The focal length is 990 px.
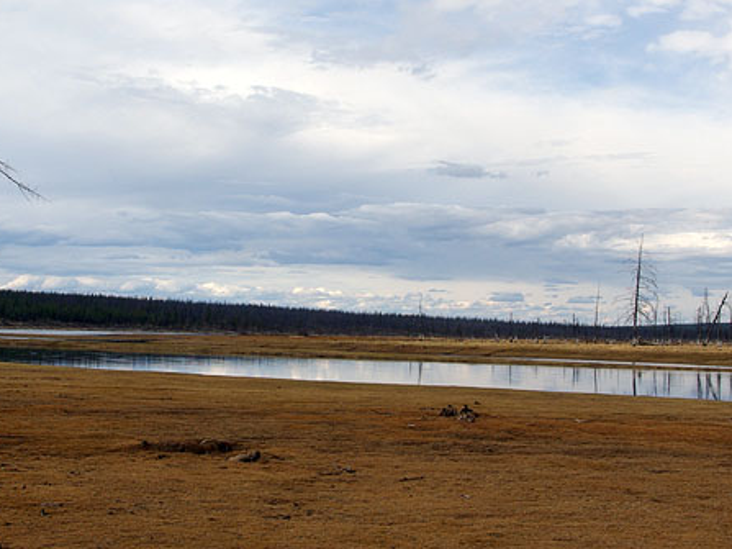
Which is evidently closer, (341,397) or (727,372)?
(341,397)

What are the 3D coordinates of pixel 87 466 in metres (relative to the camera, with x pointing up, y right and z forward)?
(-2.63, -3.83, 13.65)

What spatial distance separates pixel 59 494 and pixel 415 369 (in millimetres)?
51973

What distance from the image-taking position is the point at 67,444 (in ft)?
50.8

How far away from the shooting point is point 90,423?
18301 millimetres

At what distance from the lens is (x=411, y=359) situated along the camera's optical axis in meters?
80.0

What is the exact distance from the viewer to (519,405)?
87.6 feet

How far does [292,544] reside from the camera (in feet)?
31.2

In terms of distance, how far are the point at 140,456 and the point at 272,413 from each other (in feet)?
23.5

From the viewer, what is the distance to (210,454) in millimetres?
14922

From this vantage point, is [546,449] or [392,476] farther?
[546,449]

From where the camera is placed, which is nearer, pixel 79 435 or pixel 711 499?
pixel 711 499

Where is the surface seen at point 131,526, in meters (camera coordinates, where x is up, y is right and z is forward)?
(-2.52, -2.36, 10.04)

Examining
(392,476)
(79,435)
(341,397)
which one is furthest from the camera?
(341,397)

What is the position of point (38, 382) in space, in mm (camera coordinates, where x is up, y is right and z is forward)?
(-3091, -9362, 28075)

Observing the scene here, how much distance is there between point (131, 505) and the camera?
11.1 metres

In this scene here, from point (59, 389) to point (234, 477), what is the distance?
14.2 m

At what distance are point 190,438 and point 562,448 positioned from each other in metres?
6.32

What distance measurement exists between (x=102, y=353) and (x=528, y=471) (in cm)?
5976

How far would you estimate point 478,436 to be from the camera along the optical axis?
18647 mm

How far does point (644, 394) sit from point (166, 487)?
33166 millimetres

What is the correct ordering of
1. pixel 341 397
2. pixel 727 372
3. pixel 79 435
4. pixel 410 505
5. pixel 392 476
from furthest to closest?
1. pixel 727 372
2. pixel 341 397
3. pixel 79 435
4. pixel 392 476
5. pixel 410 505

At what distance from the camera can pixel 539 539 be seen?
1009 centimetres
